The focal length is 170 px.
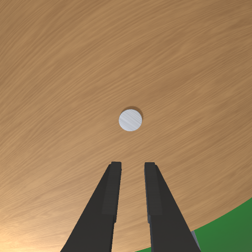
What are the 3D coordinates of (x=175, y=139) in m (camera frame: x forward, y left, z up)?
(0.197, -0.061, -0.016)

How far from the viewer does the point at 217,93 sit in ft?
0.576

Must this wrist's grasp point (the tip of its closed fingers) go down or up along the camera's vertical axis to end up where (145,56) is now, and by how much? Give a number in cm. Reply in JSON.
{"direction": "up", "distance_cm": 9.7}

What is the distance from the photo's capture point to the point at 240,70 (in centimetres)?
16.4

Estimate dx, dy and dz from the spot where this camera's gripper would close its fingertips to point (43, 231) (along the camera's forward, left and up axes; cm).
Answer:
(17.1, 18.2, -19.7)

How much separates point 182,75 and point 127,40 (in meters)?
0.070

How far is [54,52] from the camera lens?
0.521 ft

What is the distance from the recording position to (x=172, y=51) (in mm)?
159

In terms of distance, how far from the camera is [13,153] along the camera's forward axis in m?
0.205

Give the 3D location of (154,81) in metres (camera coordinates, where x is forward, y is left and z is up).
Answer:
(0.172, -0.030, 0.047)

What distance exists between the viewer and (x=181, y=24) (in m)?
0.148

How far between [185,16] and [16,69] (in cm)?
20.0

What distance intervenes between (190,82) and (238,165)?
0.157 metres

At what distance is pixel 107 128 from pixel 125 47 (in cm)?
9.0

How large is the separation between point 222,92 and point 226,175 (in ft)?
0.438

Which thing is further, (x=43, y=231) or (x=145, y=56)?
(x=43, y=231)

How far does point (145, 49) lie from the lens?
0.524 feet

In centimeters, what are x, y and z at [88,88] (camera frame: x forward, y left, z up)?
(17.4, 4.1, 4.0)

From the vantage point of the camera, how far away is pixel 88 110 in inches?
7.21

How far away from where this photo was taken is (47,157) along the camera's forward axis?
0.207 metres

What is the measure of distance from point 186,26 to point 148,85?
79 mm
